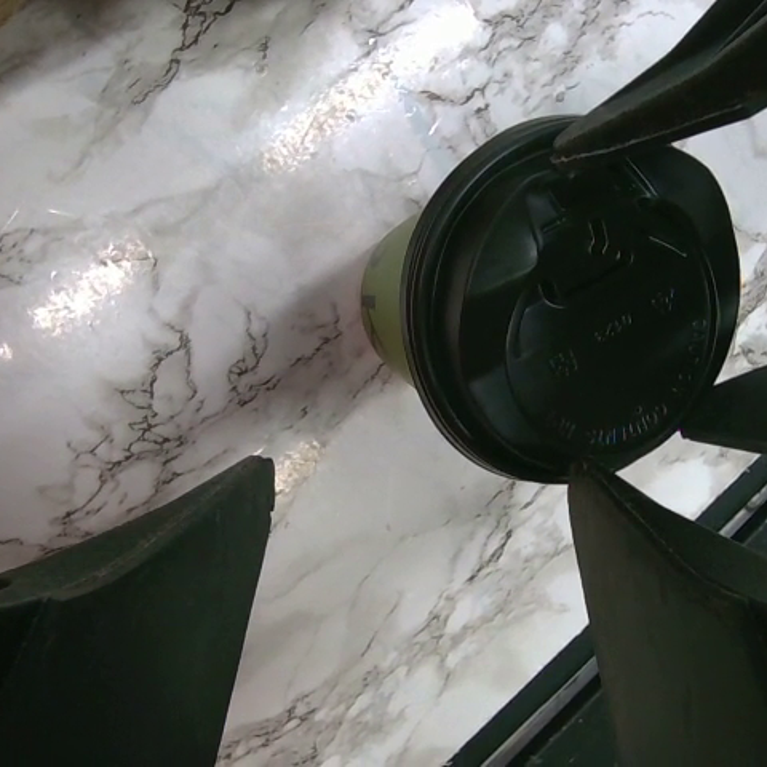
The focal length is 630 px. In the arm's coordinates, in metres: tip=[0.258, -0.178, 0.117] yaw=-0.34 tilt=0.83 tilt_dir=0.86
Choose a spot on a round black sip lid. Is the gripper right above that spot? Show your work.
Round black sip lid: at (571, 302)
Going straight down, the gripper lands at: (331, 409)
Gap right in the picture ≈ 0.032 m
Gap up in the picture ≈ 0.040 m
Picture right, in the arm's axes = (cos(yaw), sin(yaw)) = (cos(-0.34), sin(-0.34)) = (0.943, -0.333)
Picture up, in the arm's axes = (-sin(yaw), cos(yaw)) = (0.333, 0.943)
Move = gap right × picture right + gap up × picture up = 0.032 × (0.943, -0.333) + 0.040 × (0.333, 0.943) = (0.043, 0.027) m
Target = tip + move = (0.258, -0.178) + (0.043, 0.027) = (0.301, -0.151) m
Distance to move = √(0.043² + 0.027²) = 0.051 m
Lined up (within 0.02 m)? 0.051 ≥ 0.02, so no
